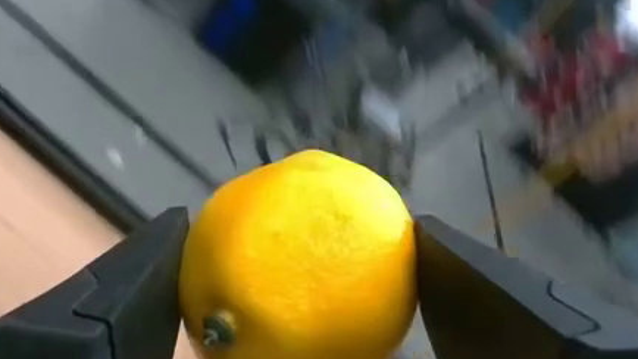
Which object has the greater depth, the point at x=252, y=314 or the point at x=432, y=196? point at x=432, y=196
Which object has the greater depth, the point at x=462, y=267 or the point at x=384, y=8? point at x=384, y=8
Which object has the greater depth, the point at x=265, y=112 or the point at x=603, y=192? point at x=603, y=192
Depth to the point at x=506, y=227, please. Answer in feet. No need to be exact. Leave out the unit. 12
